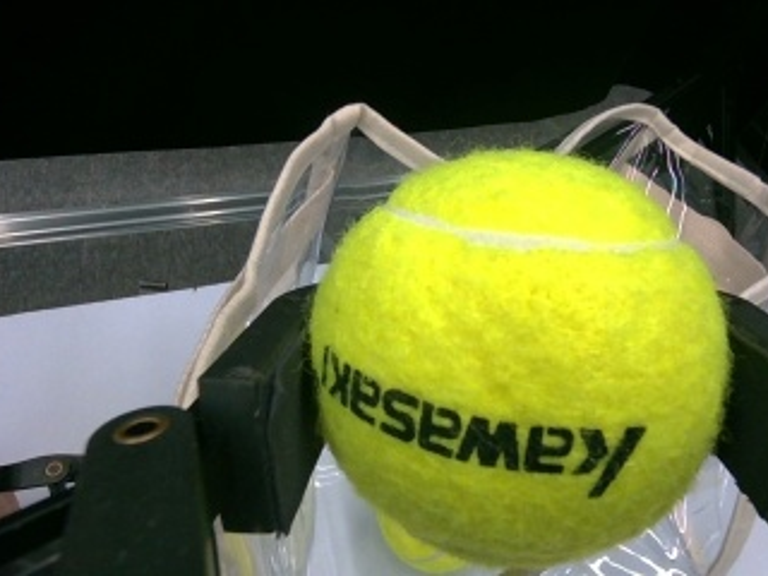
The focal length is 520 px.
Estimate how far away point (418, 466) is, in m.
0.068
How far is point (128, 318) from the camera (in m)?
0.344
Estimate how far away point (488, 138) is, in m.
1.357
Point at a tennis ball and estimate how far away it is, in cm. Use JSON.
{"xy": [522, 363], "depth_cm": 6.2}
